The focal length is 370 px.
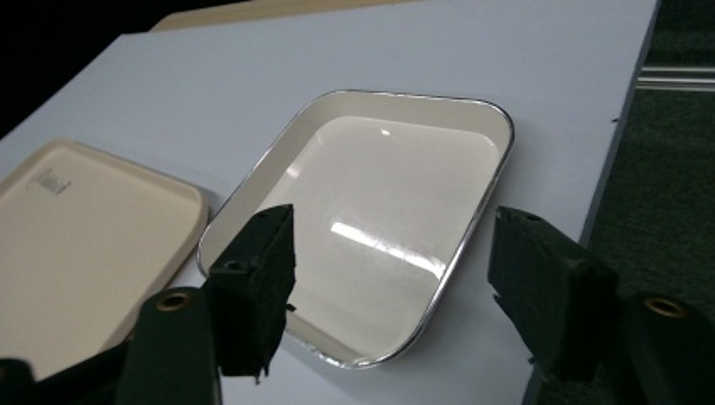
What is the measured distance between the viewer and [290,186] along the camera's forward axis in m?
0.25

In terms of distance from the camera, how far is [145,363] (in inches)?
2.07

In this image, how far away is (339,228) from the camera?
0.688 feet

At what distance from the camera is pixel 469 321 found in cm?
15.5

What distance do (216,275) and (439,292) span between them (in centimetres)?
10.8

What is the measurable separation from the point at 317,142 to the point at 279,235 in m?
0.18

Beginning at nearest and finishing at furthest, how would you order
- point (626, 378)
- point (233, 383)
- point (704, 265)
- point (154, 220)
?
point (626, 378), point (233, 383), point (154, 220), point (704, 265)

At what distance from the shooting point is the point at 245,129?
314 millimetres

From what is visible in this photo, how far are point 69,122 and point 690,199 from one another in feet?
3.98

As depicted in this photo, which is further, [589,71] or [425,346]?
[589,71]

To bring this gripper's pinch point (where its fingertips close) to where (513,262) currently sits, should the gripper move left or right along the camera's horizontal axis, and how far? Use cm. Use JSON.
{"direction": "right", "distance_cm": 2.9}

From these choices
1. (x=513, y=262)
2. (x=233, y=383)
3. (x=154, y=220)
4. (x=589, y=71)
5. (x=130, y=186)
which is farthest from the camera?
(x=130, y=186)

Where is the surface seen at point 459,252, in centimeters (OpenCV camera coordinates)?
(4.5, 2.2, 16.0)

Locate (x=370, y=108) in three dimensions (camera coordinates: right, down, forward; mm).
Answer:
(9, -64, 250)

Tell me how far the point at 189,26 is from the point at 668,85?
121.8cm

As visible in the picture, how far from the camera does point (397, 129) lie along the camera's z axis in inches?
9.31

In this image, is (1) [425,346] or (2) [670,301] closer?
(2) [670,301]

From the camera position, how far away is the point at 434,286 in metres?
0.17

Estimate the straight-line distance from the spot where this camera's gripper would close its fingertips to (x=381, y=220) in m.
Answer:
0.09

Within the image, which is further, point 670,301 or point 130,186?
point 130,186

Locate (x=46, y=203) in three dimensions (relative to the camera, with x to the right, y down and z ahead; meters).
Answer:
(-0.326, 0.001, 0.382)

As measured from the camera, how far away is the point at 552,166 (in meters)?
0.18

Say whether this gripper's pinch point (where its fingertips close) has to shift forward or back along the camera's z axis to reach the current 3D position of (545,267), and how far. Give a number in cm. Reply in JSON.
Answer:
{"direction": "back", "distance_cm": 3.8}

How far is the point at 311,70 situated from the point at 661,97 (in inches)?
44.42

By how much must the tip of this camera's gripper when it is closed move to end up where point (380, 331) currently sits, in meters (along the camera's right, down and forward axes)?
(0.002, 0.052, 0.054)

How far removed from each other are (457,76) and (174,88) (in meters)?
0.34

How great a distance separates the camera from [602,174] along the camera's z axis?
0.17 meters
